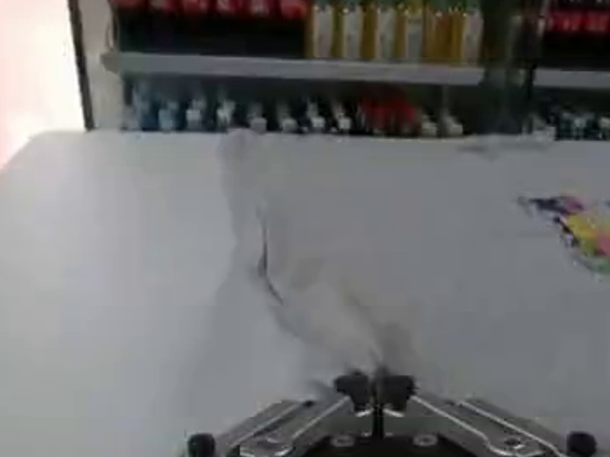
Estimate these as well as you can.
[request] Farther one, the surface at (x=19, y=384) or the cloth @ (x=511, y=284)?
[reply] The cloth @ (x=511, y=284).
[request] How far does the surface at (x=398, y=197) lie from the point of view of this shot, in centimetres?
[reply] 51.4 centimetres.
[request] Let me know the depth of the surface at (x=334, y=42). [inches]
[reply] 53.2 inches.
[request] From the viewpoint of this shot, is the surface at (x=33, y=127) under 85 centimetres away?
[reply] No.
